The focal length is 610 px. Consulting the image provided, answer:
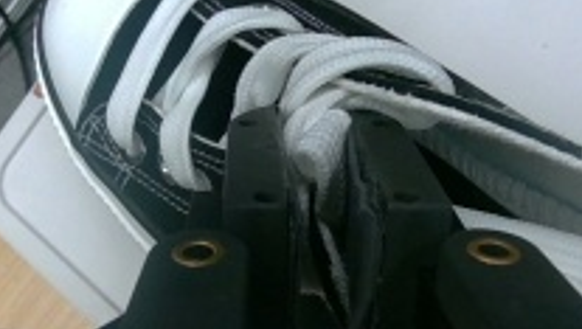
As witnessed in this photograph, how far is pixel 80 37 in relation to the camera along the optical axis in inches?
7.38

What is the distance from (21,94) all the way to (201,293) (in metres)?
1.260

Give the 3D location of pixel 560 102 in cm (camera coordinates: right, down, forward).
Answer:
(8.0, -1.8, 18.5)

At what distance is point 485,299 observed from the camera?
68mm

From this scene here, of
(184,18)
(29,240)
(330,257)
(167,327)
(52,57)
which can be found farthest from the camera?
(29,240)

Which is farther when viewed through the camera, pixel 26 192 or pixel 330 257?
pixel 26 192

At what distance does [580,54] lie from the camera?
0.612 ft

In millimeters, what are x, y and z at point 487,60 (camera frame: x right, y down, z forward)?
(61, -32, 192)

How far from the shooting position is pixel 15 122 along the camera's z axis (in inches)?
9.12

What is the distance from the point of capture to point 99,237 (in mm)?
214

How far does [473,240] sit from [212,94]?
0.312 feet

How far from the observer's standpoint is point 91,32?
186 mm

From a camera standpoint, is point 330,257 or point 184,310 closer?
point 184,310

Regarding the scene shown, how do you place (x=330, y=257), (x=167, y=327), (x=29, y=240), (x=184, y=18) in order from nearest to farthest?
(x=167, y=327), (x=330, y=257), (x=184, y=18), (x=29, y=240)

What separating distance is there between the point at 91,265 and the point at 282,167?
5.59 inches

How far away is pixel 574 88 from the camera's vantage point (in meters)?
0.185

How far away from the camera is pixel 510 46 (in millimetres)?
192

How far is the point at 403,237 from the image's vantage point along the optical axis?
0.276 feet

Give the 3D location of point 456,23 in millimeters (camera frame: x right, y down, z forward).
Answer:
(53, -45, 197)

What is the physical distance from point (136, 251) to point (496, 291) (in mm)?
161
